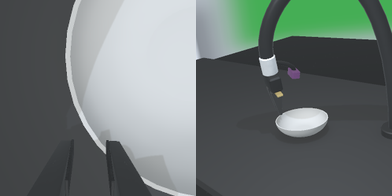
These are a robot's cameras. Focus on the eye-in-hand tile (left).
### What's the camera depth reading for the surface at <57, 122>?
approximately 7.4 inches

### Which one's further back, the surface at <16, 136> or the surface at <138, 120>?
the surface at <16, 136>

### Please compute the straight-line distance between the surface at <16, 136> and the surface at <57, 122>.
approximately 1.7 inches

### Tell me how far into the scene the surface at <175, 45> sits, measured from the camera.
approximately 6.3 inches

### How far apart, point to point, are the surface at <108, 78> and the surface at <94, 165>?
approximately 3.2 inches

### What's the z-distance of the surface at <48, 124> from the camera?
approximately 7.5 inches

